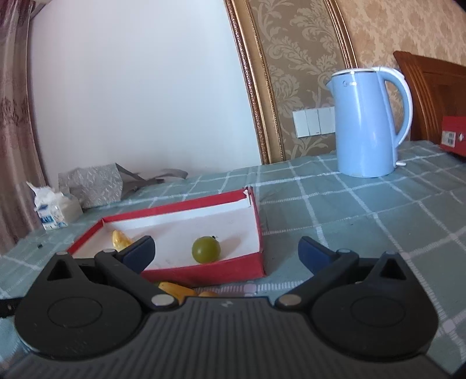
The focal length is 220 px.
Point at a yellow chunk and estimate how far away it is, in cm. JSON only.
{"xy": [177, 291], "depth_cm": 18.0}
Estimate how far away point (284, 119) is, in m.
0.687
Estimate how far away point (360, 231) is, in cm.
24.3
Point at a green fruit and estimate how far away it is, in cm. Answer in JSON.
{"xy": [206, 247], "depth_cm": 25.2}
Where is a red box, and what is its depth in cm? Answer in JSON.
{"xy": [229, 216], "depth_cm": 36.9}
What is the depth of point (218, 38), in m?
0.705
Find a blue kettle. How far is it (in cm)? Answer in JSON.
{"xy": [367, 140], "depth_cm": 38.1}
